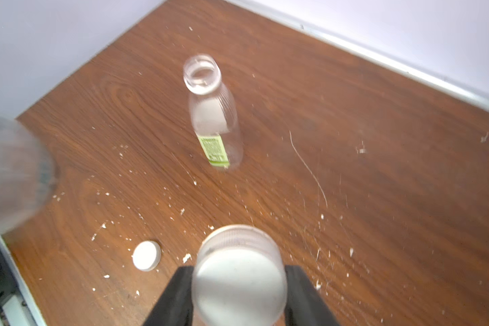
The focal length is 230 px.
Input: Please tell me the depth of the white cap at (147, 253) as seen from the camera. In meters, please.
Output: About 0.351 m
Input: Please tell me the depth of the yellow-green label as seen from the camera. In meters, please.
Output: About 0.327 m
Input: I'm curious how wide the white cap at (147, 253) is. In meters, please.
Output: About 0.042 m
Input: Tell me the distance between the yellow-green label at (212, 145) and the white cap at (147, 253). In meters, please.
Output: About 0.188 m
